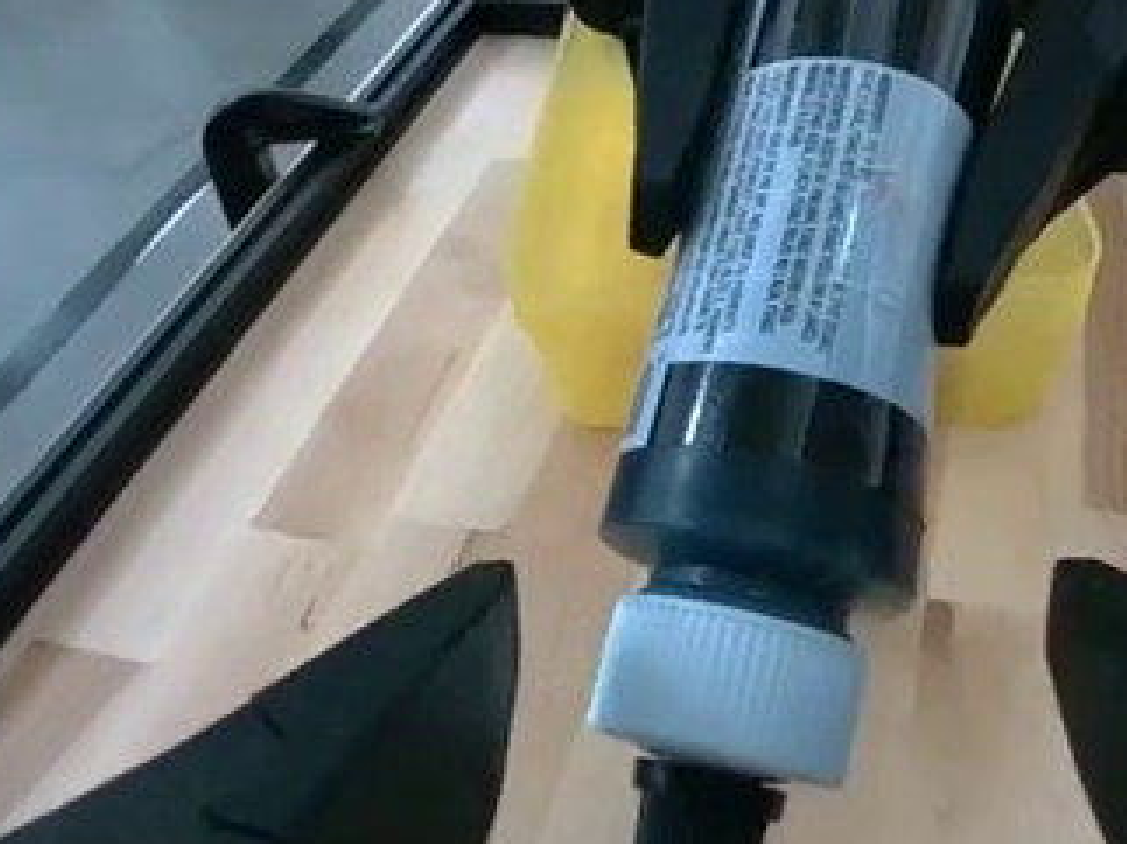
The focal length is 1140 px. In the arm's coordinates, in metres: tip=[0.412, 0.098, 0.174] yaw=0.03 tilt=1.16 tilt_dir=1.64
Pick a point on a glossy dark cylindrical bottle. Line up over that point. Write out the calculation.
Glossy dark cylindrical bottle: at (792, 288)
Spot straight below the gripper: (793, 600)
Gap right in the image ≈ 0.002 m
Gap up in the image ≈ 0.024 m
Image right, in the arm's axes = (cos(yaw), sin(yaw)) = (cos(0.03), sin(0.03)) = (1.000, 0.030)
Image up, in the arm's axes = (-sin(yaw), cos(yaw)) = (-0.030, 1.000)
Move = gap right · image right + gap up · image up = 0.002 · (1.000, 0.030) + 0.024 · (-0.030, 1.000) = (0.001, 0.024) m
Goal = tip + move = (0.412, 0.098) + (0.001, 0.024) = (0.413, 0.122) m
Distance to move = √(0.001² + 0.024²) = 0.024 m
Lined up already (within 0.02 m)? 0.024 ≥ 0.02, so no
